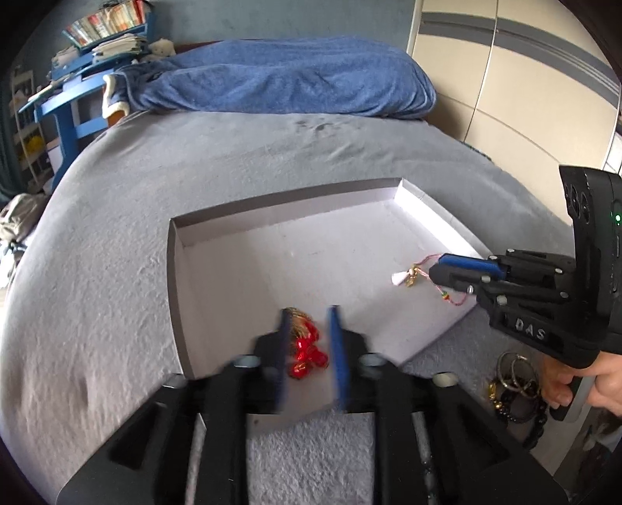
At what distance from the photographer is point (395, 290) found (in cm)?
20.7

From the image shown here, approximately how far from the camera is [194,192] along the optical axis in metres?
0.293

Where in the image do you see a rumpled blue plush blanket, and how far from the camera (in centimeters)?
[288, 77], 69.8 centimeters

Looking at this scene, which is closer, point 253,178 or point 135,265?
point 135,265

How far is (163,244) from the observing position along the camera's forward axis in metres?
0.217

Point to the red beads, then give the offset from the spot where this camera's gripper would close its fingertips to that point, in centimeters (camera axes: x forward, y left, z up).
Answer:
(307,350), offset (2.5, 0.2, -2.9)

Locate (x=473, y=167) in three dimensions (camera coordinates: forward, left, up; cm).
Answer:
(55.4, -48.3, 26.5)

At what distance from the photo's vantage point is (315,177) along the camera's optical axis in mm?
351

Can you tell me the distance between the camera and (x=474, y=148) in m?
1.091

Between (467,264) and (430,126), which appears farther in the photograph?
(430,126)

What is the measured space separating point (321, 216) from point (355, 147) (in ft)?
0.982

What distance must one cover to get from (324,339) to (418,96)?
1033 millimetres

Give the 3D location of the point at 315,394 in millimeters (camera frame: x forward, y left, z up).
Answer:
(138, -3, -90)

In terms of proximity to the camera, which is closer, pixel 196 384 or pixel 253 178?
pixel 196 384

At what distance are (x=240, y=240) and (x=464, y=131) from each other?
5.392 feet

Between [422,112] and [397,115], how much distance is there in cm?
12.8

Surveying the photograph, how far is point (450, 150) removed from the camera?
0.634 meters

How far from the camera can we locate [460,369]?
15.3cm

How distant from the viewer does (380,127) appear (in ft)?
2.245
